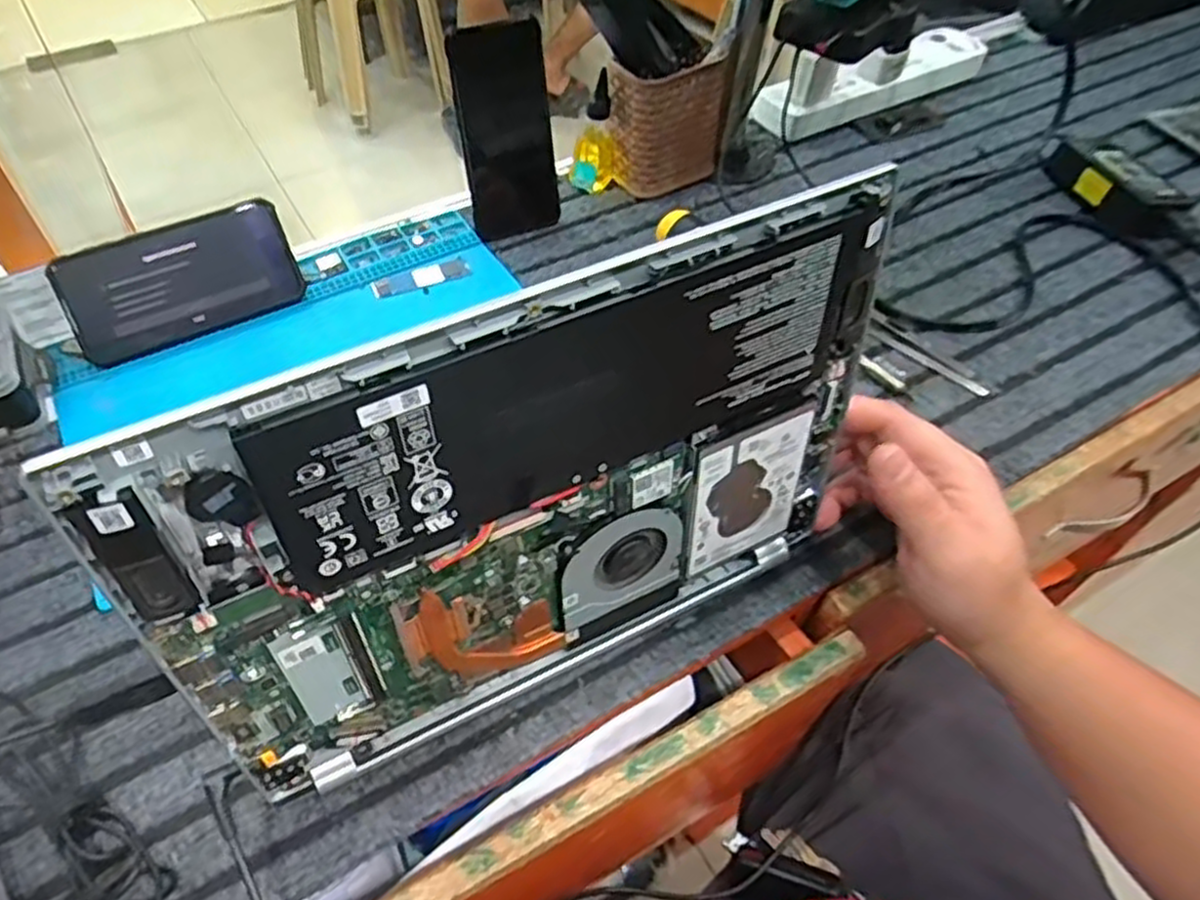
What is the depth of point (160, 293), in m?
0.554
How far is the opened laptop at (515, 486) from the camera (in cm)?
32.7
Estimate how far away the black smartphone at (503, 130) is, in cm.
60.2
